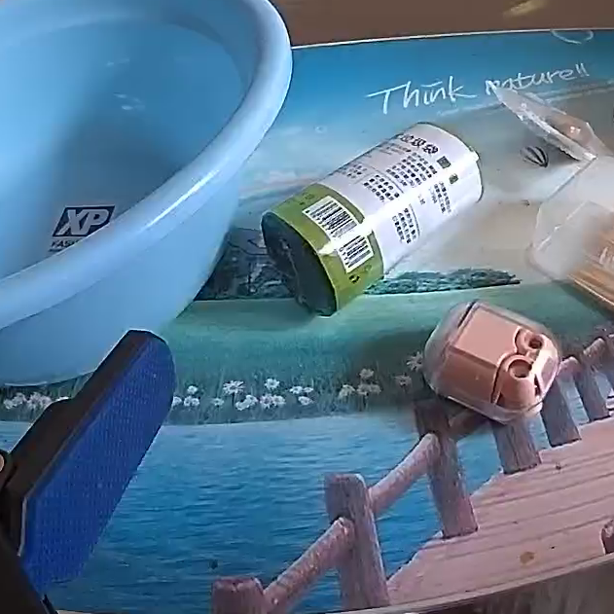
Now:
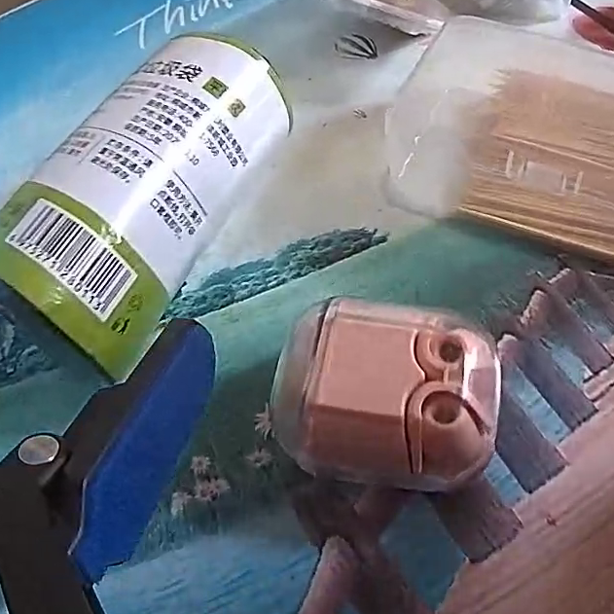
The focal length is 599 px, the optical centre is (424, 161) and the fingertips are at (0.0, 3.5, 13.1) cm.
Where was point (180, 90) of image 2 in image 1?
[423, 158]
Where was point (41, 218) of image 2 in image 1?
[327, 206]
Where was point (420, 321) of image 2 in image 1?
[524, 323]
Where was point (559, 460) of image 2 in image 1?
[576, 435]
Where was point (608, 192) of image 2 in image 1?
out of view
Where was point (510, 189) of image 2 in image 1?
[604, 274]
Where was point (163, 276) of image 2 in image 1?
[385, 262]
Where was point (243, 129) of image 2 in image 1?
[453, 192]
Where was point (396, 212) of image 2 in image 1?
[529, 269]
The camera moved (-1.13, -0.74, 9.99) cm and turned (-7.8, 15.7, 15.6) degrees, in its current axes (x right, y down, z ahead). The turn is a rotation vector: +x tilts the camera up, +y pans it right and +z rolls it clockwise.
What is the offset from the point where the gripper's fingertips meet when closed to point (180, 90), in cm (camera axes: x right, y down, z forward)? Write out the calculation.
In image 1: (423, 158)
Lens distortion: too large to triangulate
Estimated depth ≈ 14.2 cm
Right of the camera ≈ -6.2 cm
Down from the camera ≈ -1.8 cm
Offset = (right, down, depth) − fingertips = (-6.2, -1.8, 14.2) − (0.0, 3.5, 13.1) = (-6.2, -5.3, 1.1) cm
Between the fingers? no
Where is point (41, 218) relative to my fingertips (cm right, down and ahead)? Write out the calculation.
In image 1: (327, 206)
Lens distortion: too large to triangulate
Estimated depth ≈ 11.1 cm
Right of the camera ≈ -8.3 cm
Down from the camera ≈ 1.2 cm
Offset = (right, down, depth) − fingertips = (-8.3, 1.2, 11.1) − (0.0, 3.5, 13.1) = (-8.3, -2.3, -2.0) cm
Between the fingers? no
